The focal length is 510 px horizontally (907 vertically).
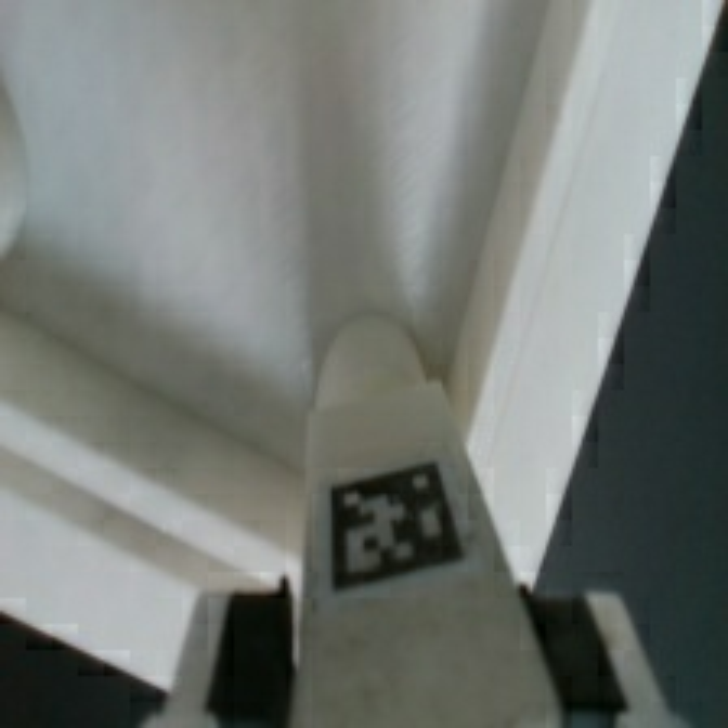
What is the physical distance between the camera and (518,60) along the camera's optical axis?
0.437ft

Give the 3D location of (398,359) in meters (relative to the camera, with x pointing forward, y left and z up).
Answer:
(0.133, -0.007, 0.000)

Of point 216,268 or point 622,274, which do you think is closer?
point 622,274

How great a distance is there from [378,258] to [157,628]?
79mm

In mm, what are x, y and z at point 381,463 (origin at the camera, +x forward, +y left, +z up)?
(87, -2, -10)

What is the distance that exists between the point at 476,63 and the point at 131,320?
0.10 metres

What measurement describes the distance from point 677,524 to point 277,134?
0.14m

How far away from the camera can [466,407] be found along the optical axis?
0.427 ft

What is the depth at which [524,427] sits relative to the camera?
125mm

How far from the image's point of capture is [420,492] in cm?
8.0

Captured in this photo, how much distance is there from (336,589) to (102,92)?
103mm

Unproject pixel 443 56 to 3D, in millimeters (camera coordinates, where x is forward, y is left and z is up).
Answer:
(133, -19, 44)

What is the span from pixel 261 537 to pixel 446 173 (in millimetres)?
72

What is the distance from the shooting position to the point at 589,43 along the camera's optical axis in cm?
10.8

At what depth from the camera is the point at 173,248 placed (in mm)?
138

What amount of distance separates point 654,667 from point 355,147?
0.476ft

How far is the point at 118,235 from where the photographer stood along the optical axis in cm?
13.6

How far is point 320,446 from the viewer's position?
0.302ft

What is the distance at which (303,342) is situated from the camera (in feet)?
0.48
